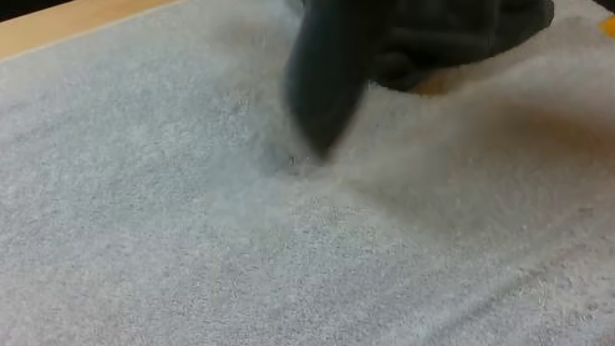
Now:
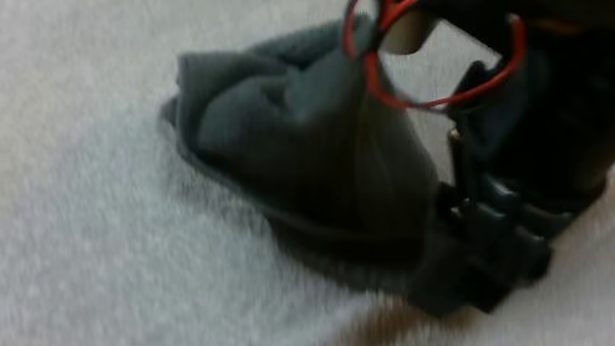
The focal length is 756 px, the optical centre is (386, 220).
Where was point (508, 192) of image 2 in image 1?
moved
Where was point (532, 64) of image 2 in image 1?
moved
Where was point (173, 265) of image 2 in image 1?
out of view
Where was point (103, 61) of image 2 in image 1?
[141, 225]
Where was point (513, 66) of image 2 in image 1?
moved
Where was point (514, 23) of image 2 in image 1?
moved
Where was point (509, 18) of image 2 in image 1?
moved
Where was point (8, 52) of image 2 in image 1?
[51, 222]
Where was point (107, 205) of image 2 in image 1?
out of view
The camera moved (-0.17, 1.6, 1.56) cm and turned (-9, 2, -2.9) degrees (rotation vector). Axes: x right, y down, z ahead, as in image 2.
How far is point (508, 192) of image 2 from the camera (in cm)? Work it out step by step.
In image 1: it moved, so can't triangulate
Depth: about 30.3 cm
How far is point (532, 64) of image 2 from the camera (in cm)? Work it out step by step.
In image 1: it moved, so can't triangulate
Depth: about 26.9 cm
